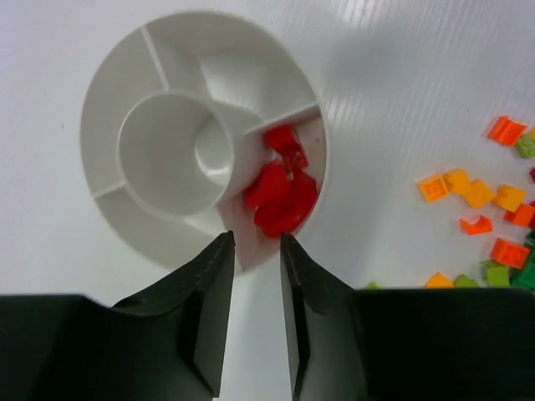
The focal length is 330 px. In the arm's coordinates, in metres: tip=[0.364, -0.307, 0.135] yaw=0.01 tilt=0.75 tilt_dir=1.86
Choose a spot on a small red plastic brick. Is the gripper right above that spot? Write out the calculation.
Small red plastic brick: at (270, 185)
Going straight down, the gripper lands at: (285, 214)
Error right in the image: about -0.011 m
Error up in the image: about 0.018 m
Image right, in the arm's axes = (cos(yaw), sin(yaw)) = (cos(0.01), sin(0.01)) = (1.000, 0.010)
Image up, in the arm's axes = (-sin(yaw), cos(yaw)) = (-0.010, 1.000)
Move = error right * image right + error up * image up = -0.011 * (1.000, 0.010) + 0.018 * (-0.010, 1.000) = (-0.011, 0.018) m
Target = tip + move = (0.364, -0.307) + (-0.011, 0.018) = (0.353, -0.289) m
Distance to move = sqrt((-0.011)^2 + 0.018^2) = 0.021 m
Lined up (within 0.02 m)? 0.021 >= 0.02, so no
